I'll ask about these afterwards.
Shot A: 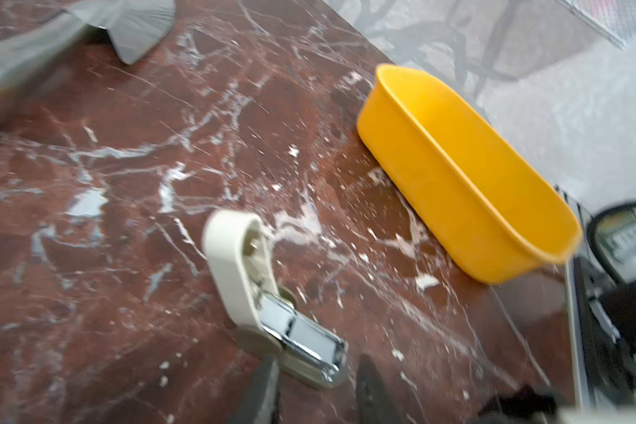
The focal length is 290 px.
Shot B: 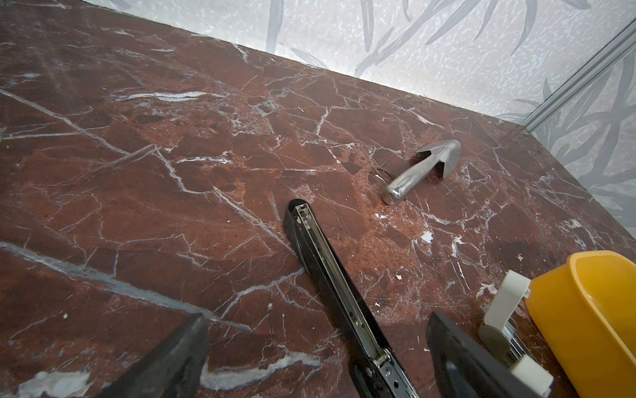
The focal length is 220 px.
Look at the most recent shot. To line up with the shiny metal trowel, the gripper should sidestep right.
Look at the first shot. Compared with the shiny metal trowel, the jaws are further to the right in the image.
